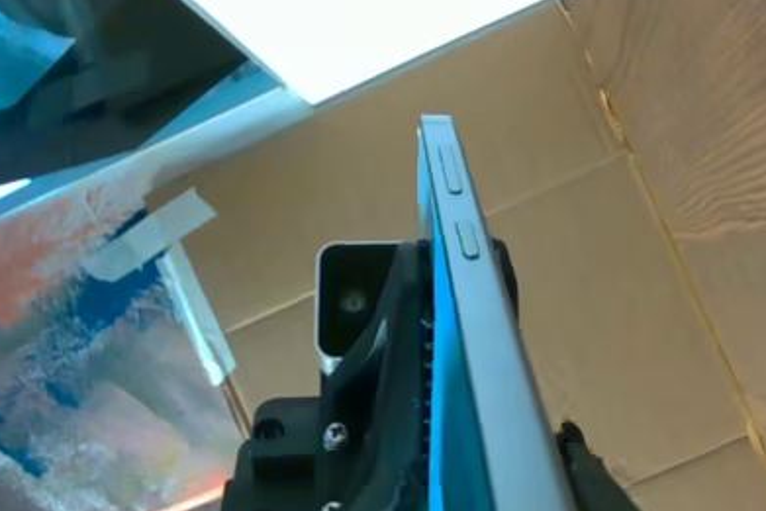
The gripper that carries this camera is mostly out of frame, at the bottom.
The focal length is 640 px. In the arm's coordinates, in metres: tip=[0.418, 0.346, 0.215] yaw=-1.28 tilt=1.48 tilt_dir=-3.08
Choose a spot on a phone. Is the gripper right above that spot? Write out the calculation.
Phone: pixel (475, 353)
Going straight down, the gripper lands: right of the image
Gap right in the image ≈ -0.021 m
Gap up in the image ≈ -0.001 m
Image right, in the arm's axes = (cos(yaw), sin(yaw)) = (cos(-1.28), sin(-1.28)) = (0.287, -0.958)
Image up, in the arm's axes = (-sin(yaw), cos(yaw)) = (0.958, 0.287)
Move = gap right × image right + gap up × image up = -0.021 × (0.287, -0.958) + (-0.001) × (0.958, 0.287) = (-0.007, 0.020) m
Goal = tip + move = (0.418, 0.346) + (-0.007, 0.020) = (0.411, 0.366) m
Distance to move = √((-0.007)² + 0.020²) = 0.021 m
Lined up (within 0.02 m)? 0.021 ≥ 0.02, so no
